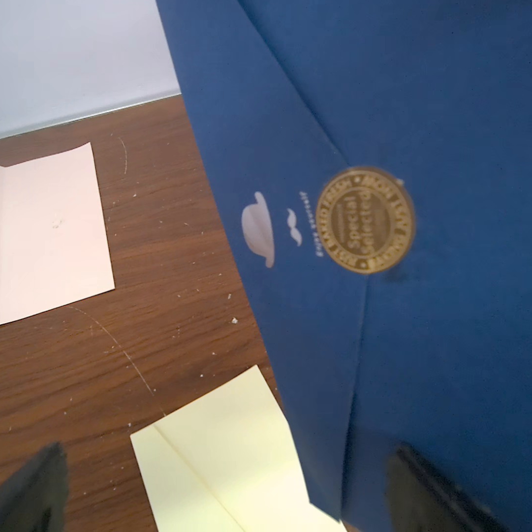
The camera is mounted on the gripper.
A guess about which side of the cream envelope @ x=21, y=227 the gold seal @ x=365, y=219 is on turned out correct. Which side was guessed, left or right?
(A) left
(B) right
(B)
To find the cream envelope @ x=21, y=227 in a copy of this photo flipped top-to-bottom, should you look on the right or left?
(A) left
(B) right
(A)
